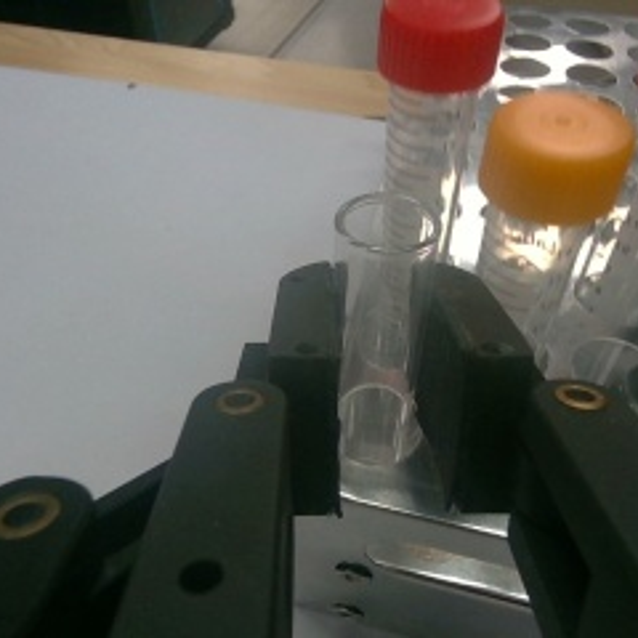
Which would survive longer if the image were gradually cropped from the left: the red cap at 439,33 or the orange-capped tube at 559,142? Answer: the orange-capped tube
For an arm entering from the right edge of the camera's view, which of the orange-capped tube at 559,142 or the red cap at 439,33 is first in line? Answer: the orange-capped tube
After turning the picture upside down, would the red cap at 439,33 end up nearer the bottom edge than the orange-capped tube at 559,142? Answer: yes
